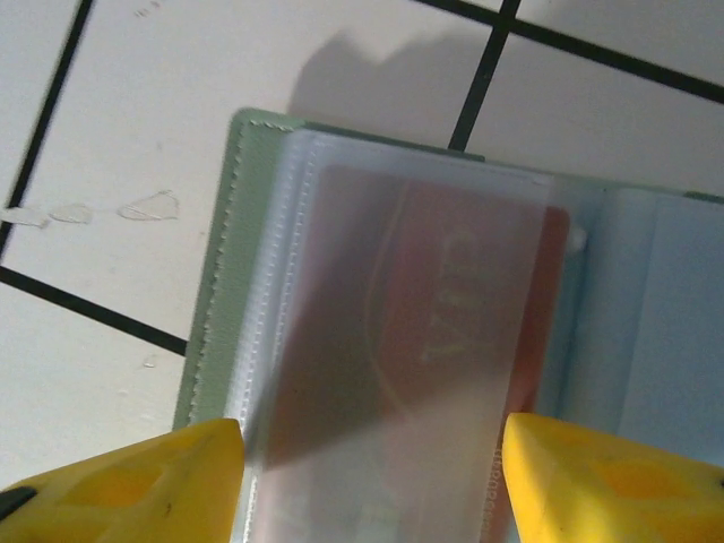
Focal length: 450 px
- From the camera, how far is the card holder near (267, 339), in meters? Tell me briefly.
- 0.102m.
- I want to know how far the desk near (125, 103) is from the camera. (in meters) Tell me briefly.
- That's 0.111m.
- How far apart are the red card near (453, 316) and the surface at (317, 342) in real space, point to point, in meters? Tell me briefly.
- Somewhere around 0.029m.
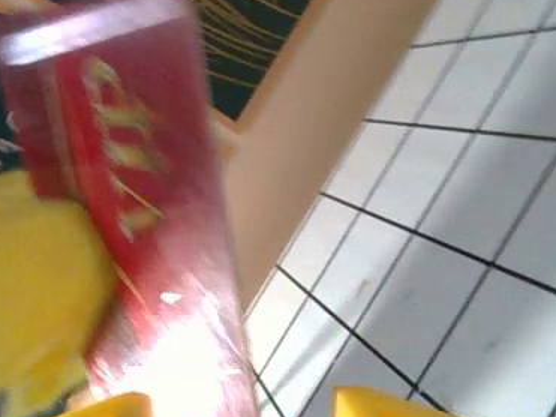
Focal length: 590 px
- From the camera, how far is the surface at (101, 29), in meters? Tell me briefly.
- 0.081m.
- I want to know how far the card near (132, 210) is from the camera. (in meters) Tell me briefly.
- That's 0.093m.
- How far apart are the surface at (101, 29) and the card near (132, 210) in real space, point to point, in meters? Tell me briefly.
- Somewhere around 0.028m.
